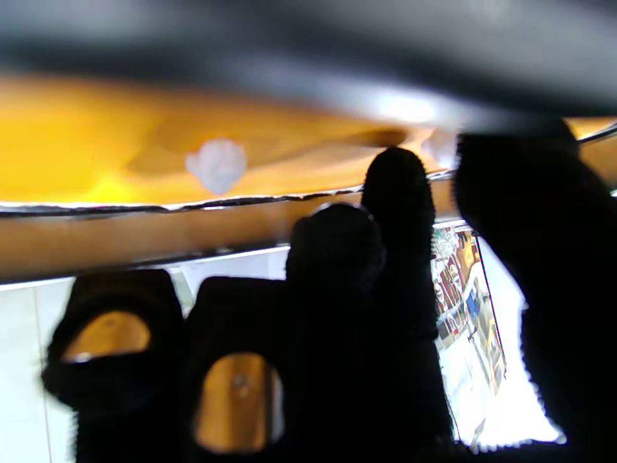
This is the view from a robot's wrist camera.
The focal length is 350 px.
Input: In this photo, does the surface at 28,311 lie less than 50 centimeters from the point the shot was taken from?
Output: Yes.
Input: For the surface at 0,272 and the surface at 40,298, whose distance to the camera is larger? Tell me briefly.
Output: The surface at 40,298 is the farther one.
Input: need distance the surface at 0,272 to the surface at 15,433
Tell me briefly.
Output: roughly 34.8 centimeters
